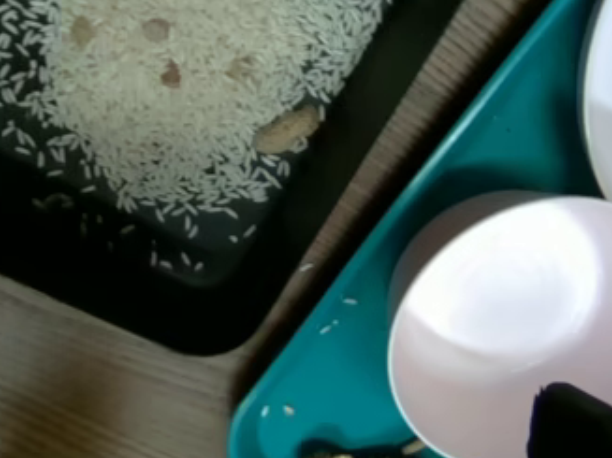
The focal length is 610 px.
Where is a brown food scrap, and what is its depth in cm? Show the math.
Pixel: (298, 124)
Edges: (257, 151), (316, 111)
Span in the image = √((316 − 257)² + (151 − 111)²) = 71 px
Physical span ≈ 2.8 cm
Depth = focal length × physical span / span in the image = 610 × 2.8 / 71 = 24.1 cm
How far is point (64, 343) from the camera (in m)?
0.277
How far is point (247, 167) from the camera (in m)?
0.251
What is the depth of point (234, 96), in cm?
23.7
